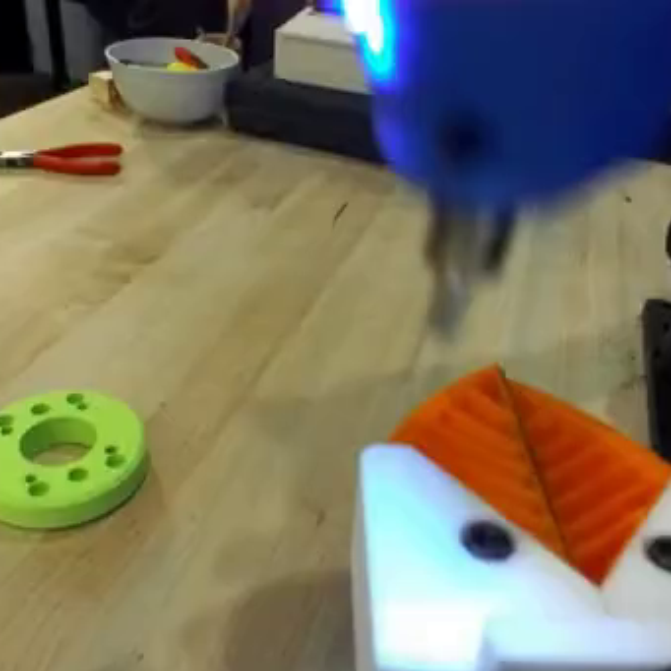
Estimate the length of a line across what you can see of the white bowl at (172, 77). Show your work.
Actual size ~ 13.0 cm
Edges: (113, 81), (229, 81)
Size in the image = 229 - 113 = 116 px
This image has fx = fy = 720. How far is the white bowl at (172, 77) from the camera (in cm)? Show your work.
Depth = focal length * actual size / size in the image = 720 * 13.0 / 116 = 80.7 cm
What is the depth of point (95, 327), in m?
0.493
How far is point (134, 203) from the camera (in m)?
0.663
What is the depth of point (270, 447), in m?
0.410
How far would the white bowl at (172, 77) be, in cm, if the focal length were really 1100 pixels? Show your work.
Depth = focal length * actual size / size in the image = 1100 * 13.0 / 116 = 123.3 cm
